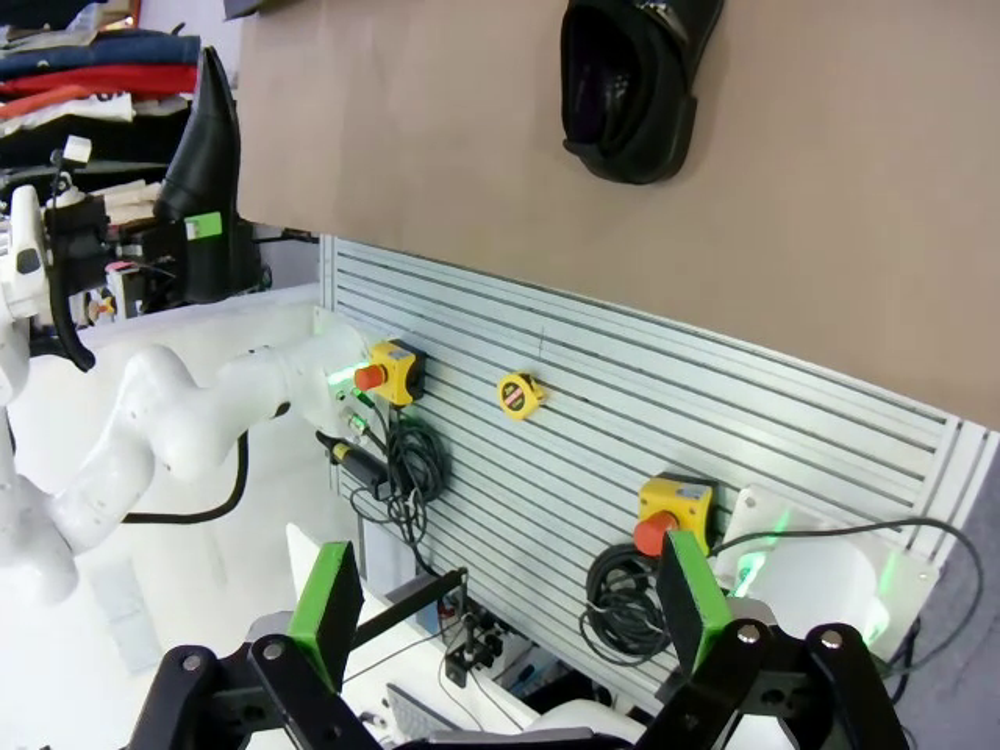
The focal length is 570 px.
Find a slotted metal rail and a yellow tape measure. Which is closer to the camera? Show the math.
Slotted metal rail: at (650, 394), depth ≈ 62.7 cm
Yellow tape measure: at (519, 394), depth ≈ 73.7 cm
Depths: 62.7 < 73.7
Closer to the camera: slotted metal rail
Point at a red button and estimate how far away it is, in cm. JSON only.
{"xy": [369, 375], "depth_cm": 83.0}
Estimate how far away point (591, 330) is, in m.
0.658
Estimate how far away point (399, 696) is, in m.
1.029
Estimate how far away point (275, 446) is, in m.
2.143
